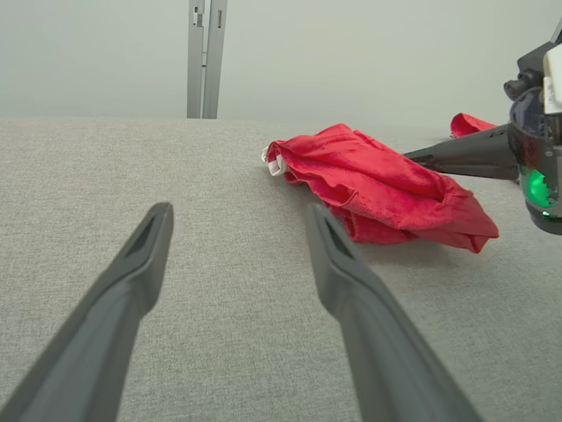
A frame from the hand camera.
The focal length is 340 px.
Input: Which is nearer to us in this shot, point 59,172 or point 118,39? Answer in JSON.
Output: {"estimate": "point 59,172"}
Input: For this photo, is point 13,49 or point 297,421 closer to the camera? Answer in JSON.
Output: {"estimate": "point 297,421"}
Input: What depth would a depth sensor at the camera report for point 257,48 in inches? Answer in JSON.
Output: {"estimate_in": 30}
